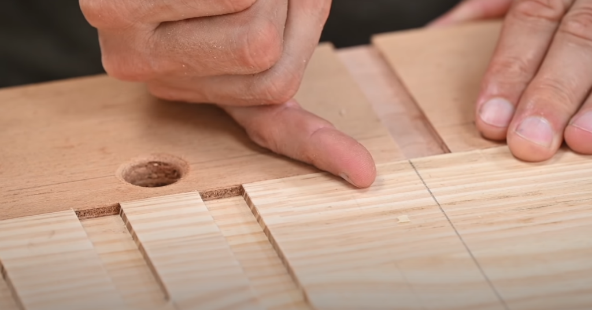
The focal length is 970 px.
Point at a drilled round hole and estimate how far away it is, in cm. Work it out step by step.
Pixel: (154, 170)
Edge pixels: (117, 173), (188, 167)
Apparent span = √((188 - 117)² + (173 - 167)²) = 71 px
Real span ≈ 2.7 cm
Depth = focal length × real span / apparent span = 970 × 2.7 / 71 = 36.9 cm
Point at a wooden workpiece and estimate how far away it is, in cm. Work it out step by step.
Pixel: (445, 75)
Edge pixels: (424, 30), (474, 148)
Apparent span = √((474 - 424)² + (148 - 30)²) = 128 px
Real span ≈ 5.7 cm
Depth = focal length × real span / apparent span = 970 × 5.7 / 128 = 43.2 cm
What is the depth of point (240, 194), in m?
0.35
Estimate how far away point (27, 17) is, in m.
0.51
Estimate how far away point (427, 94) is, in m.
0.41
